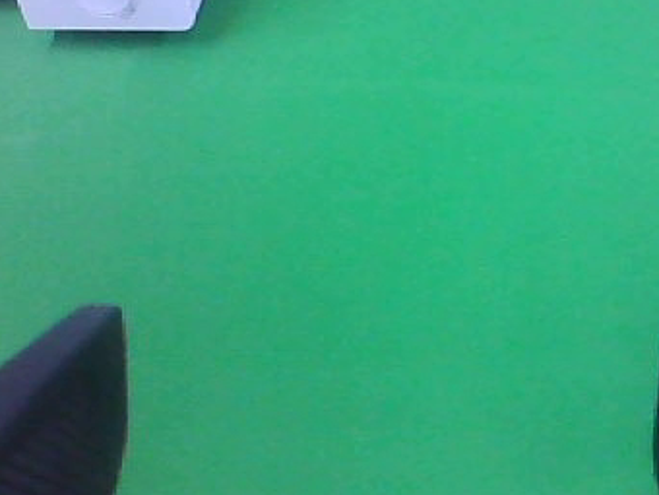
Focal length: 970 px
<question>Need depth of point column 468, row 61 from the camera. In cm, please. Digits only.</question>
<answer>51.1</answer>
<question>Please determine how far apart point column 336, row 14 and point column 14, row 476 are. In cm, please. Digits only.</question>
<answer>48.1</answer>
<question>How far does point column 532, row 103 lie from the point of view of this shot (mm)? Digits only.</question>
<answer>488</answer>
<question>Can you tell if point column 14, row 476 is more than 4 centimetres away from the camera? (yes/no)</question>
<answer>Yes.</answer>
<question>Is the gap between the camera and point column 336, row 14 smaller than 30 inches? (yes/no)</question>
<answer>Yes.</answer>
